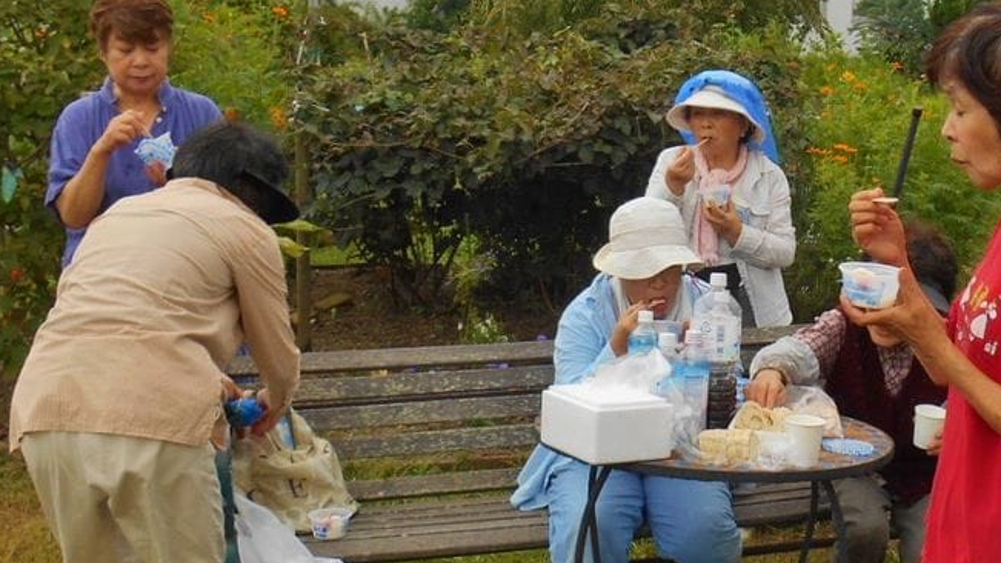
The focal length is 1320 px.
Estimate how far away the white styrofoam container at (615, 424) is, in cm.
293.4
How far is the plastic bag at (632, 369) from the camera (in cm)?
319.1
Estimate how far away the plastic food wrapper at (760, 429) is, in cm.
307.8
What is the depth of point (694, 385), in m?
3.219
